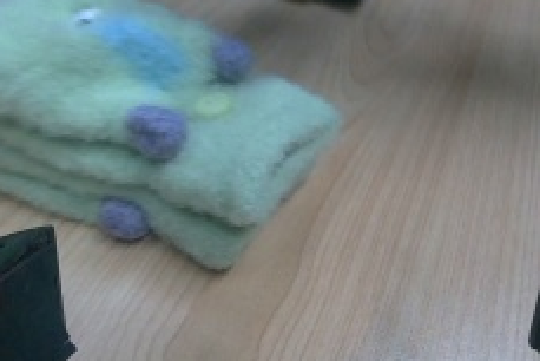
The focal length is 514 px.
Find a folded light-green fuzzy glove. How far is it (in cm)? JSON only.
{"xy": [128, 128], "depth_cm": 13.6}
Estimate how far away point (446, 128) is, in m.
0.220
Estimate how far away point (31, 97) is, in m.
0.135
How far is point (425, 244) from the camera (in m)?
0.174
